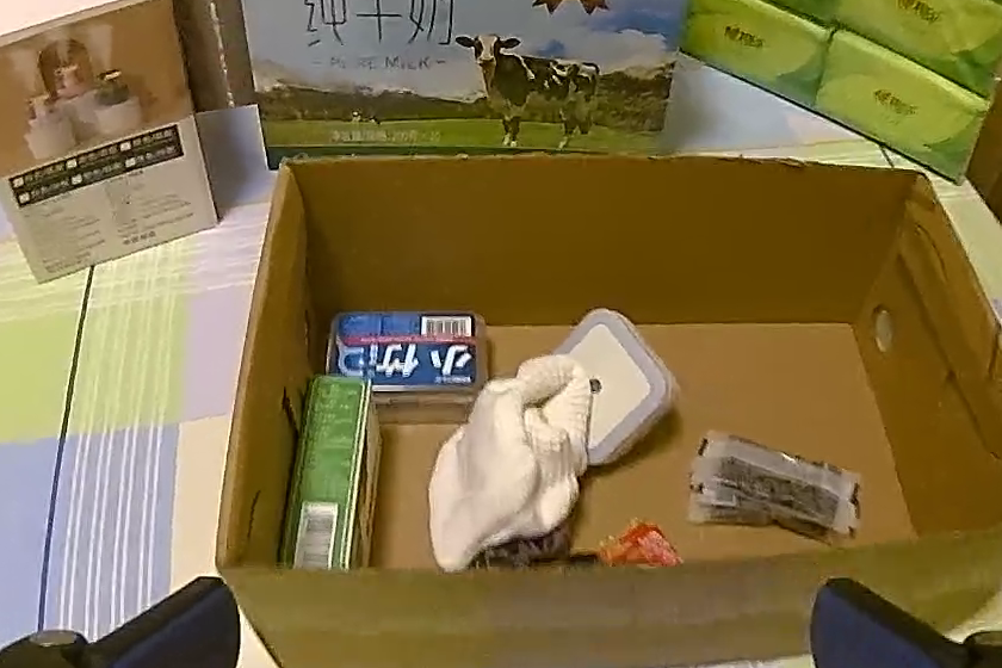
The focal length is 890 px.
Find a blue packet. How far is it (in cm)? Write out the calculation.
Position in the image: (409, 353)
Edge pixels: (328, 353), (482, 353)
Size in the image = 482 - 328 = 154 px
Actual size ≈ 8.1 cm
Depth = focal length * actual size / size in the image = 890 * 8.1 / 154 = 46.8 cm
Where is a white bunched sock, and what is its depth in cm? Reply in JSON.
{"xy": [509, 465], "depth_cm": 39.2}
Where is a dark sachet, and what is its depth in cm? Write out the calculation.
Position in the image: (771, 480)
Edge pixels: (771, 525), (781, 452)
Size in the image = sqrt((781 - 771)^2 + (525 - 452)^2) = 74 px
Actual size ≈ 3.8 cm
Depth = focal length * actual size / size in the image = 890 * 3.8 / 74 = 45.7 cm
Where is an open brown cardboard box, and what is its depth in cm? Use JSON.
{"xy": [552, 616], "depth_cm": 32.6}
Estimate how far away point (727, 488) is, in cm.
43.8
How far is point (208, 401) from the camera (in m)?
0.476
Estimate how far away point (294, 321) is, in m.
0.405
